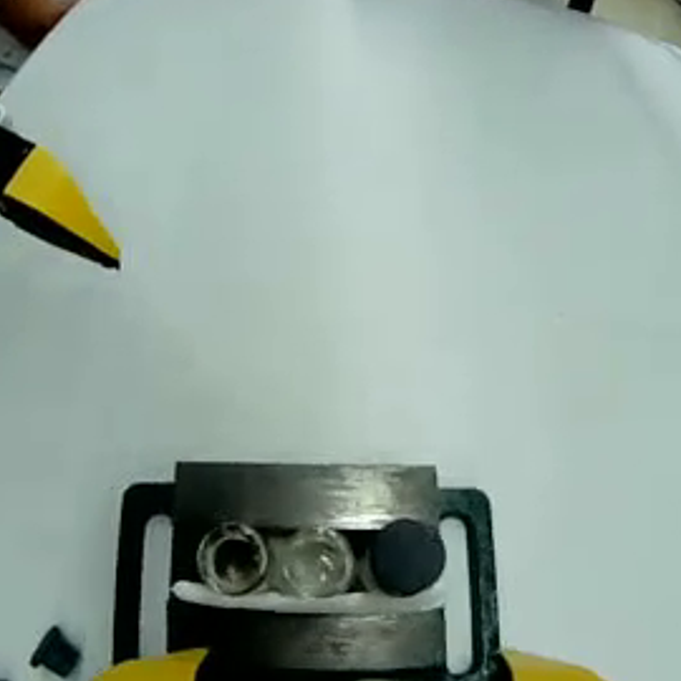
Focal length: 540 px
The width of the dark rubber stopper at 404,561 is two centimetres.
